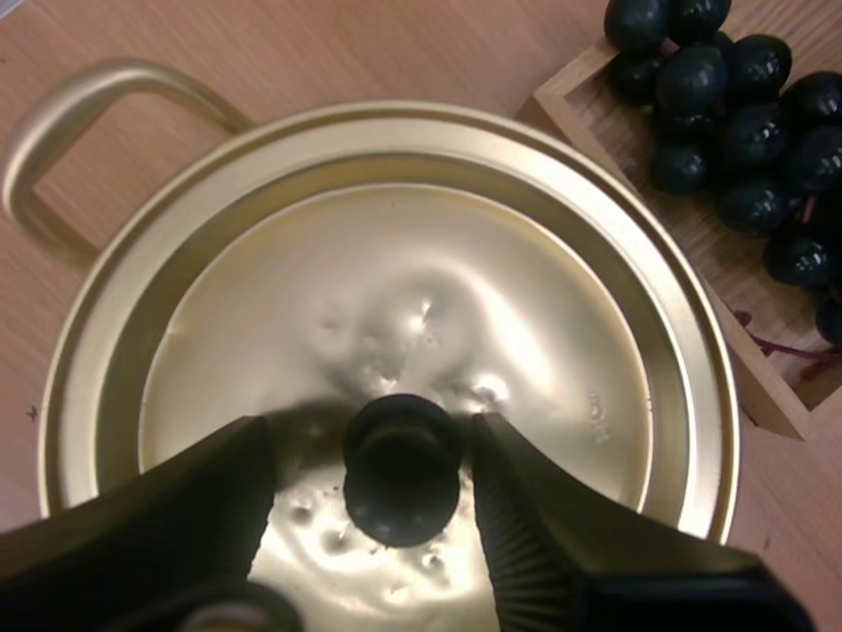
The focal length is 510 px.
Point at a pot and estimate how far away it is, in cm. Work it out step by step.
Position in the image: (358, 253)
Endpoints: (68, 323), (737, 418)
Size in pixels = sqrt((737 - 68)^2 + (418 - 323)^2) = 676 px
Real size ≈ 16.5 cm
Depth = focal length * real size / size in pixels = 510 * 16.5 / 676 = 12.4 cm
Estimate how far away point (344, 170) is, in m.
0.13
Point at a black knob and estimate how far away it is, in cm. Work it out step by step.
Position in the image: (401, 440)
Endpoints: (403, 395), (403, 547)
Size in pixels = 547 - 395 = 152 px
Real size ≈ 3.3 cm
Depth = focal length * real size / size in pixels = 510 * 3.3 / 152 = 11.1 cm
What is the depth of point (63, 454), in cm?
12.1
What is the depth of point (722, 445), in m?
0.13
